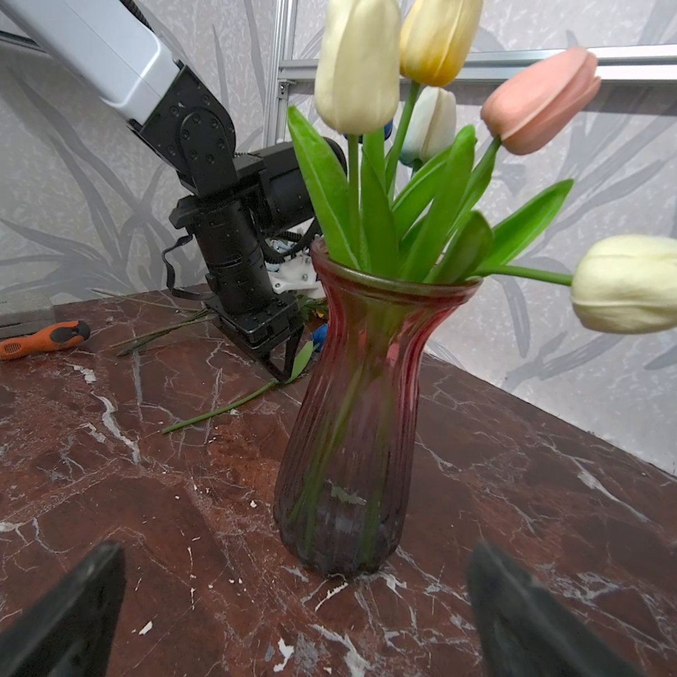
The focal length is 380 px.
**Question:** In a camera frame with z pointing forward, is the z-offset from the cream tulip at (646, 288) to the vase negative or positive?
**Answer:** positive

**Question:** If a radar at the camera scanned the scene, which of the vase or the cream tulip at (646, 288) would give the longer echo delay?
**Answer:** the vase

**Question:** If I tell a helper to swap the cream tulip at (646, 288) with the vase, in which direction would they carry the vase across the image, right or left?
**Answer:** right

**Question:** If you scatter-plot the objects' pixel coordinates on matplotlib's default y-up axes without inverting them, which of the cream tulip at (646, 288) or the pink tulip at (544, 95) is plotted lower?
**Answer:** the pink tulip

**Question:** Which direction, left or right, would you tug the pink tulip at (544, 95) to get it farther from the middle of the image?
**Answer:** right

**Question:** Working leftmost-first in the camera view, which should be grasped before the other, the pink tulip at (544, 95) or the vase?
**Answer:** the vase

